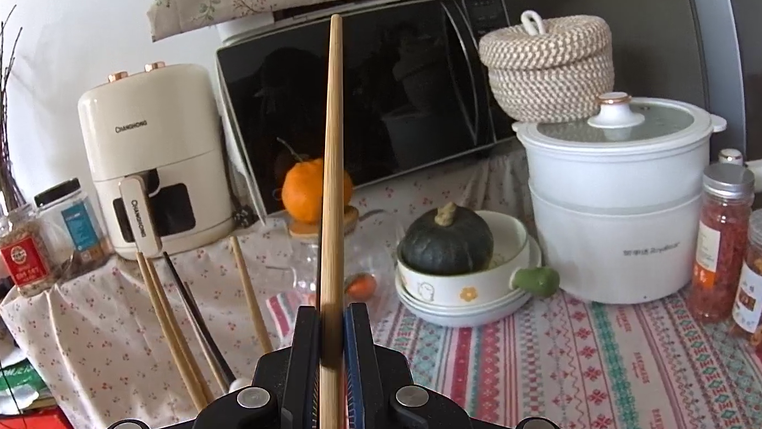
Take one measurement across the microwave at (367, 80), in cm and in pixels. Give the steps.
Real size ~ 26.7 cm
Edges: (343, 2), (397, 176)
Apparent size = sqrt((397 - 343)**2 + (176 - 2)**2) = 182 px
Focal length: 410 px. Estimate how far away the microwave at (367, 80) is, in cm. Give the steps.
Depth = focal length * real size / apparent size = 410 * 26.7 / 182 = 60.1 cm
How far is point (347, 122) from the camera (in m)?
0.569
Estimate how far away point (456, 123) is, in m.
0.607
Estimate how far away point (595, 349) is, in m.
0.311
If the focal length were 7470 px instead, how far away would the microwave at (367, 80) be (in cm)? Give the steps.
Depth = focal length * real size / apparent size = 7470 * 26.7 / 182 = 1095.9 cm
